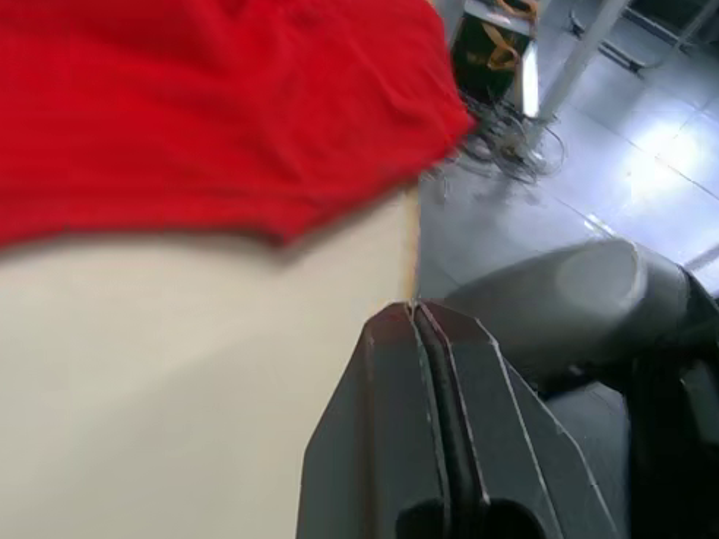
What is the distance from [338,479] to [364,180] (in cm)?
16.1

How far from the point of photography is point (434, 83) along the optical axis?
0.275 metres

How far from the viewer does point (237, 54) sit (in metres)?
0.240

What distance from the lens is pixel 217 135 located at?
204 mm

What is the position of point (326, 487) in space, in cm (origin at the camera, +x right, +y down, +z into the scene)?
(-0.4, 2.4, 6.4)

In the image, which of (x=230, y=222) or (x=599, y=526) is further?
(x=230, y=222)

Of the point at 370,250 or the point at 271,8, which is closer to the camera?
the point at 370,250

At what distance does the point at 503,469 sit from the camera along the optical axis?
0.197ft

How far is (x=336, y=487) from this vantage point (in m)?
0.063

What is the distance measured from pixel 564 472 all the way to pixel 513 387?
0.012 metres

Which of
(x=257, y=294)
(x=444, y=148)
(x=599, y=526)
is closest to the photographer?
(x=599, y=526)

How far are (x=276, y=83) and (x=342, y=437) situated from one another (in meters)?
0.192

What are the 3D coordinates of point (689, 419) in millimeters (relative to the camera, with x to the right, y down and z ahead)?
(182, 83, 318)

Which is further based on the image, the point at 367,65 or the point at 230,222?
the point at 367,65

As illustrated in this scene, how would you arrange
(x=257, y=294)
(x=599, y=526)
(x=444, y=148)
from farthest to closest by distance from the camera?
(x=444, y=148)
(x=257, y=294)
(x=599, y=526)

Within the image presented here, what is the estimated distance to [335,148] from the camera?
0.728ft

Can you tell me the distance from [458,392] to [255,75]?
0.642ft

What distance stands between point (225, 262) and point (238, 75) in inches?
3.78

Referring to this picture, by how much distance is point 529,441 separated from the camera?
6.4 cm

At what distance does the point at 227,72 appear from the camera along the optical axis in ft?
0.749

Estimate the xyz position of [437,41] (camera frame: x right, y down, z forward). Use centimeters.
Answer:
(4.1, -12.0, 30.3)

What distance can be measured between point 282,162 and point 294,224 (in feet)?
0.096

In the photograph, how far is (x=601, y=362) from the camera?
0.384 metres
